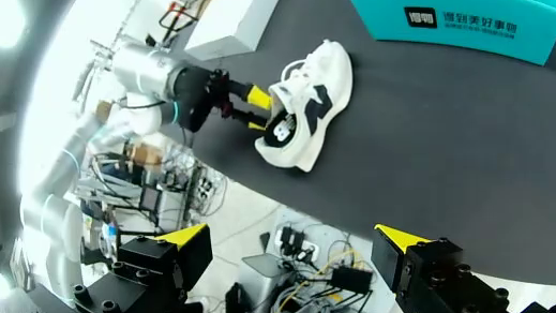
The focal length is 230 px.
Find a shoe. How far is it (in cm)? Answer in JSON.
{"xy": [311, 93], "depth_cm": 41.4}
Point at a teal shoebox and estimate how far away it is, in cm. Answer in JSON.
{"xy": [418, 14], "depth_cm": 30.3}
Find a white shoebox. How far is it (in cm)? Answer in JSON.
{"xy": [230, 27], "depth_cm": 63.0}
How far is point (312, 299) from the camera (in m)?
0.961
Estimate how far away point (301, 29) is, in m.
0.582
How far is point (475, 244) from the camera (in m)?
0.255
